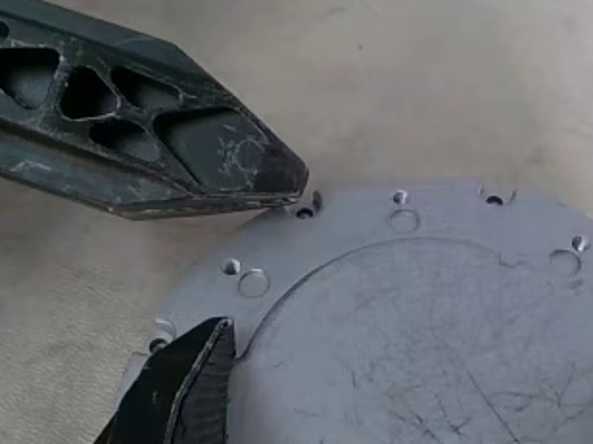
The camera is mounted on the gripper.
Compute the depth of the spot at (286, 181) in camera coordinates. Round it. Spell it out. Twelve centimetres
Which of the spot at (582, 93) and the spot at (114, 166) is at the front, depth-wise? The spot at (114, 166)
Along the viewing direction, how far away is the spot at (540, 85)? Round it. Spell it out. Nineteen centimetres
